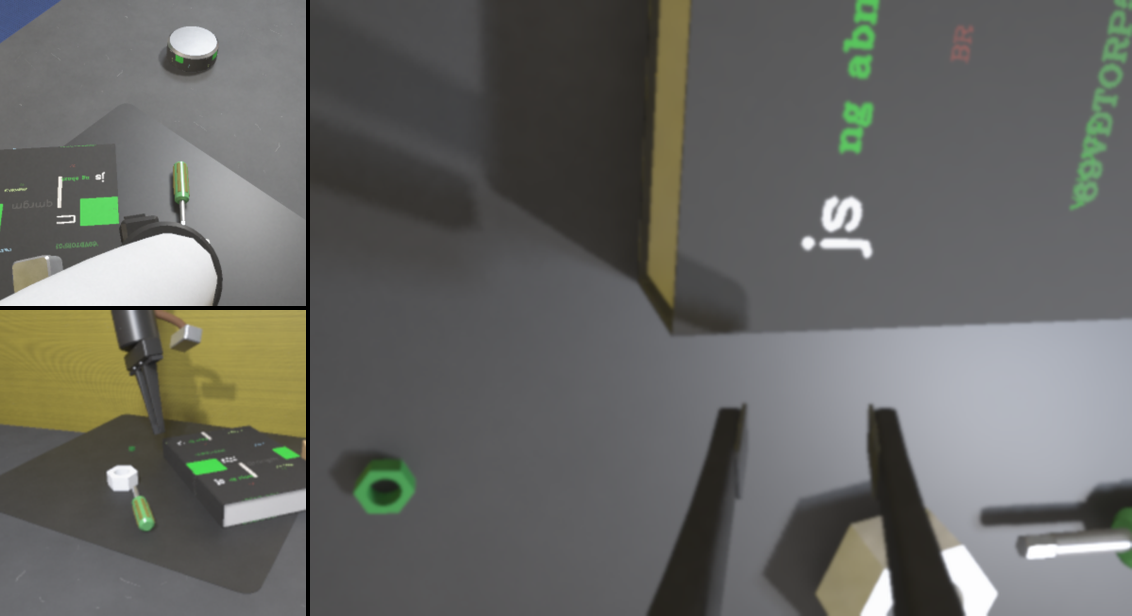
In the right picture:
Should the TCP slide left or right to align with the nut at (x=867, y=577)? Right
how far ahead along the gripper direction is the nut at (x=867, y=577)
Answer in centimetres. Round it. 4 centimetres
